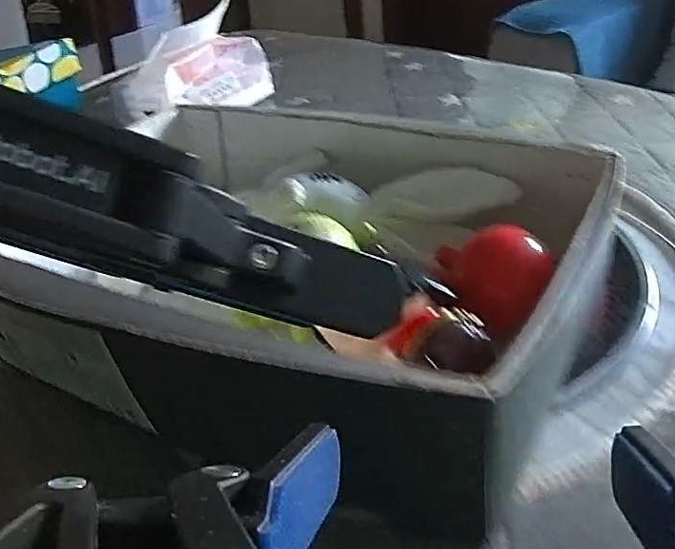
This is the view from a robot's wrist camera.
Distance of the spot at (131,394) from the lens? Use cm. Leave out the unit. 26.9
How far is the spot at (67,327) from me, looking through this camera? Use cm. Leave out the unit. 25.9
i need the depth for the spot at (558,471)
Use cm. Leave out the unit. 24.9
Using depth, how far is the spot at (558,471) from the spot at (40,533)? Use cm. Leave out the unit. 21.1
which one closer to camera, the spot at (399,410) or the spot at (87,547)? spot at (87,547)
